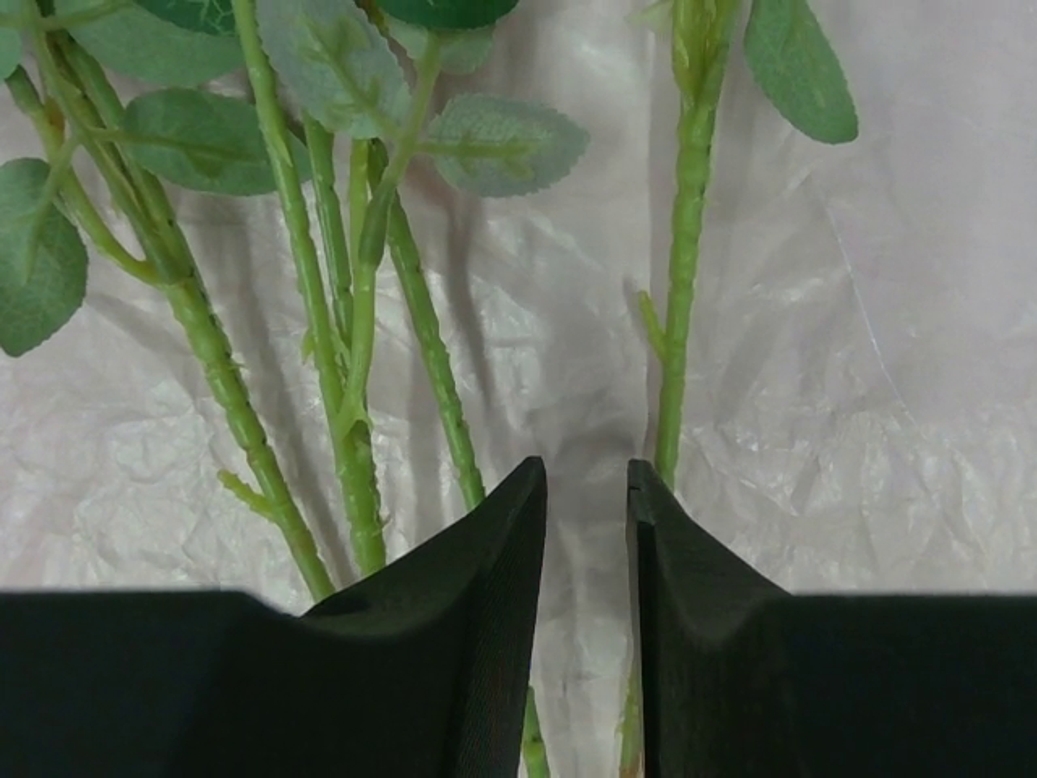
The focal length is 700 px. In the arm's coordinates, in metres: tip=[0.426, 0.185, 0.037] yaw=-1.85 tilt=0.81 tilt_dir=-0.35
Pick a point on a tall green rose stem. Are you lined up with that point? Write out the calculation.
Tall green rose stem: pixel (367, 525)
Going straight down, the gripper lands at: (587, 470)
Error right in the picture ≈ -0.043 m
Error up in the picture ≈ -0.007 m
Picture right, in the arm's axes = (cos(yaw), sin(yaw)) = (cos(-1.85), sin(-1.85)) = (-0.276, -0.961)
Picture up, in the arm's axes = (-sin(yaw), cos(yaw)) = (0.961, -0.276)
Move = error right × picture right + error up × picture up = -0.043 × (-0.276, -0.961) + (-0.007) × (0.961, -0.276) = (0.005, 0.043) m
Goal = tip + move = (0.426, 0.185) + (0.005, 0.043) = (0.431, 0.228) m
Length of the move = √(0.005² + 0.043²) = 0.043 m
Lined up (within 0.02 m)? 0.043 ≥ 0.02, so no
